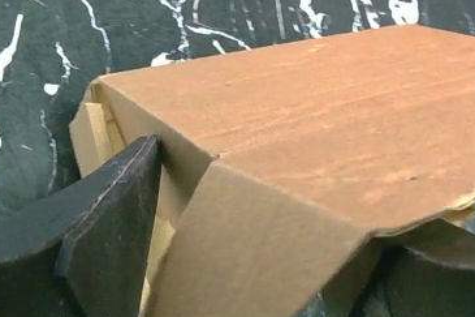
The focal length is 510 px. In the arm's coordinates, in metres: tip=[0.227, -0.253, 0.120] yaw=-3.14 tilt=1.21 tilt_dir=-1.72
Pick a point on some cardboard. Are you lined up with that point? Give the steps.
Cardboard: pixel (311, 149)
Going straight down, the gripper lands at: (230, 151)
Error right in the picture ≈ 0.007 m
Error up in the picture ≈ -0.005 m
Picture right, in the arm's axes = (cos(yaw), sin(yaw)) = (cos(-3.14), sin(-3.14)) = (-1.000, -0.002)
Picture up, in the arm's axes = (-sin(yaw), cos(yaw)) = (0.002, -1.000)
Move = error right × picture right + error up × picture up = 0.007 × (-1.000, -0.002) + (-0.005) × (0.002, -1.000) = (-0.007, 0.005) m
New position = tip + move = (0.227, -0.253) + (-0.007, 0.005) = (0.220, -0.248) m
Distance to move = √((-0.007)² + 0.005²) = 0.009 m
Lined up (within 0.02 m)? 0.009 < 0.02, so yes
